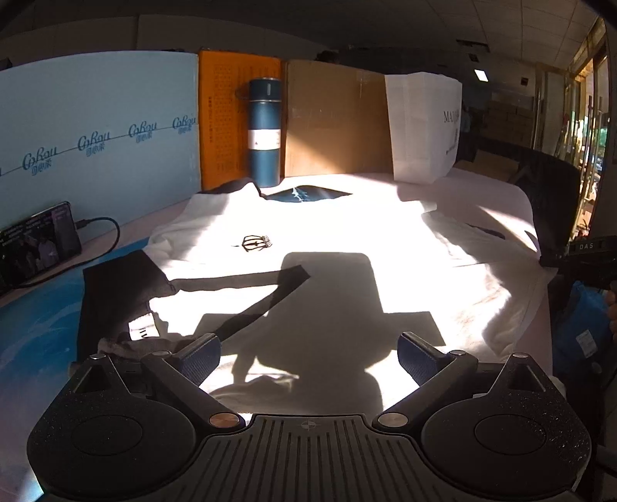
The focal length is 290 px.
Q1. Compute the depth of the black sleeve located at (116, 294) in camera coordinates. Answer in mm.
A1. ~211 millimeters

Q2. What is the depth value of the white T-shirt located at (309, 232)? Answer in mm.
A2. ~340 millimeters

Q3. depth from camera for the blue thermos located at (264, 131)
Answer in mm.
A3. ~500 millimeters

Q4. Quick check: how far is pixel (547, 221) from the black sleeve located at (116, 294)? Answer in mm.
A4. ~1872 millimeters

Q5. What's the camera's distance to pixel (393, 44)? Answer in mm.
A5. ~4026 millimeters

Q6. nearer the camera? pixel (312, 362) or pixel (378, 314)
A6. pixel (312, 362)

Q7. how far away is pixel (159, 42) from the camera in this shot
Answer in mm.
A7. ~2563 millimeters

